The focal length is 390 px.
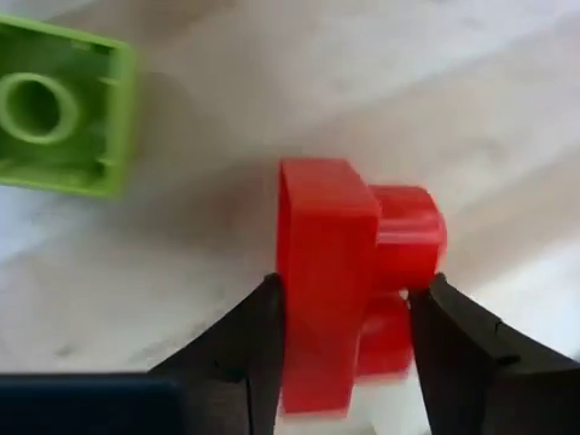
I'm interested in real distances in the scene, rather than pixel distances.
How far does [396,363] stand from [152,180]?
0.264 ft

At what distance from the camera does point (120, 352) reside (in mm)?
124

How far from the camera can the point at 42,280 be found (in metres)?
0.11

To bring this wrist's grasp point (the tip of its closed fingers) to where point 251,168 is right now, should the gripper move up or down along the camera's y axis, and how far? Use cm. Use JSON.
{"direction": "up", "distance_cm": 3.4}

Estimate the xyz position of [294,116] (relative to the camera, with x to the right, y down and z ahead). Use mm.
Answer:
(1, -28, 109)

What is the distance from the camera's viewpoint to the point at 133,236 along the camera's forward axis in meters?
0.11

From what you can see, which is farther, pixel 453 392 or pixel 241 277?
pixel 241 277

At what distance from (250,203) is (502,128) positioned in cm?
8.3

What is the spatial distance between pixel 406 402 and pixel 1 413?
0.498 ft

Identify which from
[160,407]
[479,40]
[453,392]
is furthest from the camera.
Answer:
[479,40]

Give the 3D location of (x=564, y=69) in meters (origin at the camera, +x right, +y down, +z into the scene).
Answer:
(0.086, -0.046, 0.118)

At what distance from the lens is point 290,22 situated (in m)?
0.10

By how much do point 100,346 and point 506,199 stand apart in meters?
0.14

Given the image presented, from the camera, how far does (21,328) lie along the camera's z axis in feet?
0.38

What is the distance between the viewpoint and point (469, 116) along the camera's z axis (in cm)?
11.8

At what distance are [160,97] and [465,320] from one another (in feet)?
0.29

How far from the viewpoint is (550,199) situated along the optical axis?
0.14 m

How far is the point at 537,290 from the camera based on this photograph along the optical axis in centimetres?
14.9

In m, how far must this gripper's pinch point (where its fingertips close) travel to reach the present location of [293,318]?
0.03

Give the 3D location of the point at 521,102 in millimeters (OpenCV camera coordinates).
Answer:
(73, -36, 120)

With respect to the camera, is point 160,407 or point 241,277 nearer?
point 160,407

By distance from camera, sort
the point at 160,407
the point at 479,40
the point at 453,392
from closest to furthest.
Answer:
the point at 160,407
the point at 453,392
the point at 479,40

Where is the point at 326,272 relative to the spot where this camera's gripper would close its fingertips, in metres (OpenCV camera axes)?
(-0.007, -0.008, -0.027)

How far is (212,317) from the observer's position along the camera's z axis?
4.95 inches

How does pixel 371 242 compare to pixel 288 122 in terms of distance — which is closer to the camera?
pixel 371 242

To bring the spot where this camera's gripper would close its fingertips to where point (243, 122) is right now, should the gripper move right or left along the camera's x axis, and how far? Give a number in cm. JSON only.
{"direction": "left", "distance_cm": 2.7}

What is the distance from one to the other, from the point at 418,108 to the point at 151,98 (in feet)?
0.24
